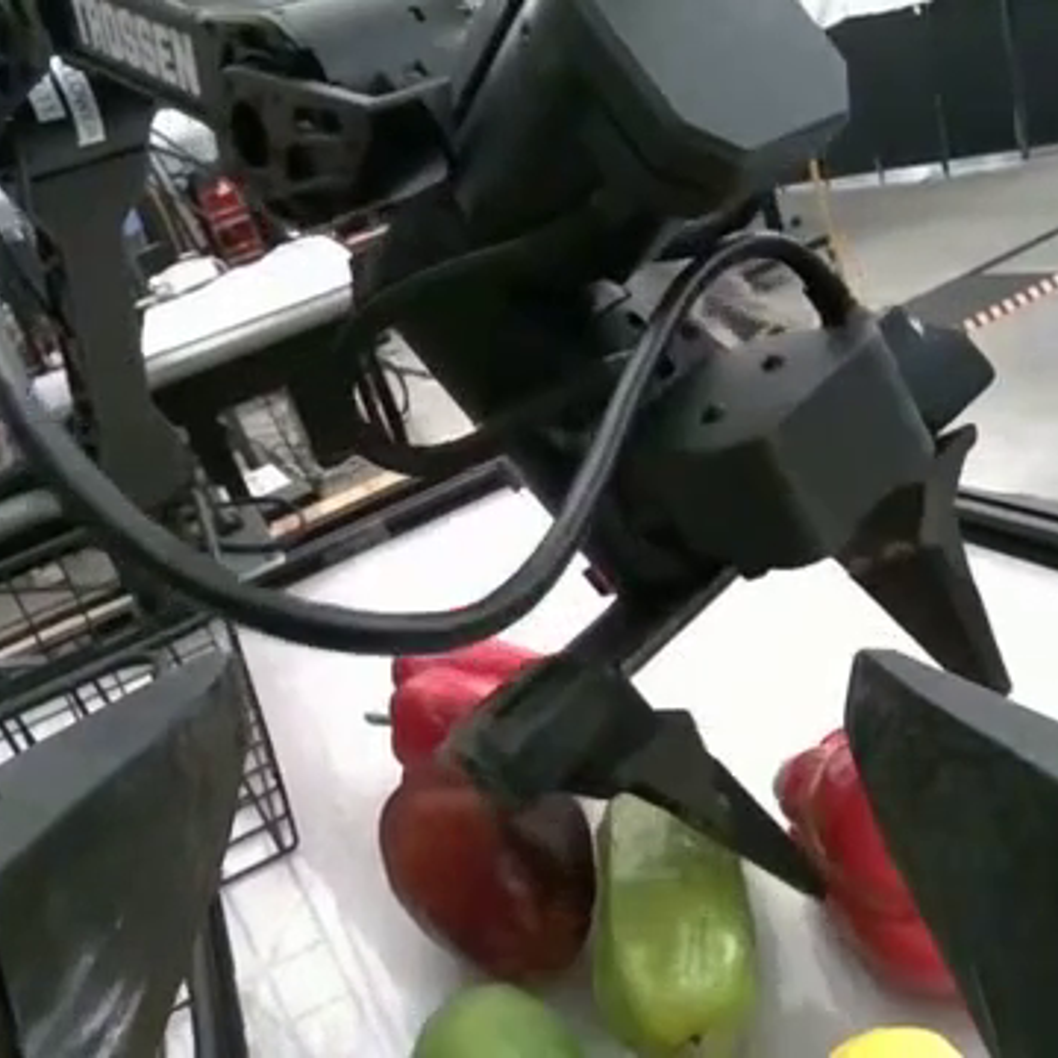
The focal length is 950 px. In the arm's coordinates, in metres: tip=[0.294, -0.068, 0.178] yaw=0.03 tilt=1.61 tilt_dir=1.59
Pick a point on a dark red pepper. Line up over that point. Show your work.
Dark red pepper: at (818, 780)
Spot straight below the gripper: below the picture
Gap right in the picture: about 0.055 m
Gap up in the picture: about 0.138 m
Picture right, in the arm's axes = (cos(yaw), sin(yaw)) = (cos(0.03), sin(0.03)) = (1.000, 0.030)
Picture up, in the arm's axes = (-sin(yaw), cos(yaw)) = (-0.030, 1.000)
Move = gap right * picture right + gap up * picture up = 0.055 * (1.000, 0.030) + 0.138 * (-0.030, 1.000) = (0.051, 0.140) m
Target = tip + move = (0.294, -0.068) + (0.051, 0.140) = (0.345, 0.072) m
Length of the move = sqrt(0.051^2 + 0.140^2) = 0.149 m
Lined up before moving (within 0.02 m)? 0.149 >= 0.02, so no
